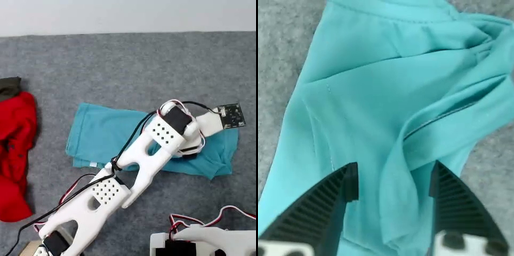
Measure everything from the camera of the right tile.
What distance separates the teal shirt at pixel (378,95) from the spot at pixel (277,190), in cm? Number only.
10.1
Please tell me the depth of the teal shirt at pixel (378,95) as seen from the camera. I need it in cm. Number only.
14.5
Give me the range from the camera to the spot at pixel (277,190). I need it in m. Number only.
0.171
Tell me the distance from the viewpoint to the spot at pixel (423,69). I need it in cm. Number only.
14.0
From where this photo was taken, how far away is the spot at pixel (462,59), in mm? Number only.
136
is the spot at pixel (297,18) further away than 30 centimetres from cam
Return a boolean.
False
